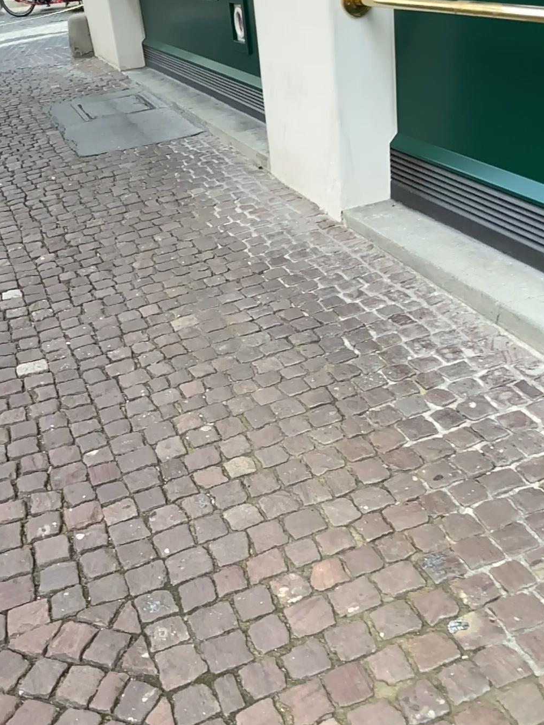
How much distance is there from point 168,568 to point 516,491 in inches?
37.0

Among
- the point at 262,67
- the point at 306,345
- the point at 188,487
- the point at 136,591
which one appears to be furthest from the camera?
the point at 262,67

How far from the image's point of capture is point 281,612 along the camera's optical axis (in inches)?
79.9

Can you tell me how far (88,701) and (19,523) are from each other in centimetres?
73

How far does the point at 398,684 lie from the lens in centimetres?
179

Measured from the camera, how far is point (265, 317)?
3.41 meters

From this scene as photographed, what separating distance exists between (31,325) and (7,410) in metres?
0.70

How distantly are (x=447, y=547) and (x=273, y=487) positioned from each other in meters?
0.55

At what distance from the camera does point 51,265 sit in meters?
4.21

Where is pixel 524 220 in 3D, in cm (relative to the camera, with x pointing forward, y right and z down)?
(325, 95, -53)

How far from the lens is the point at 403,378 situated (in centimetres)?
287

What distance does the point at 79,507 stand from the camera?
249 cm

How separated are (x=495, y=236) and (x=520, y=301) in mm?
469

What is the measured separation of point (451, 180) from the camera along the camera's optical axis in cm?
367

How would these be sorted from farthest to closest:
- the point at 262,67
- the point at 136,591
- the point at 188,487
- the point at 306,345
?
the point at 262,67 → the point at 306,345 → the point at 188,487 → the point at 136,591

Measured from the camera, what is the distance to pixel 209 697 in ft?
6.04

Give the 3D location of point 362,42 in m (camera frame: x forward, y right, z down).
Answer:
(3.90, 0.41, -1.44)

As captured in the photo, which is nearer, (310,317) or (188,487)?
(188,487)

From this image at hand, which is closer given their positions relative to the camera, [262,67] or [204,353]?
[204,353]

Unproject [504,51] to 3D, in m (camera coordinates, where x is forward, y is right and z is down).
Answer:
(3.15, 0.85, -1.13)

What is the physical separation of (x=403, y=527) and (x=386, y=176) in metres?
2.39

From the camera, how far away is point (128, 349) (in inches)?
131

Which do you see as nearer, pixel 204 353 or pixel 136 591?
pixel 136 591
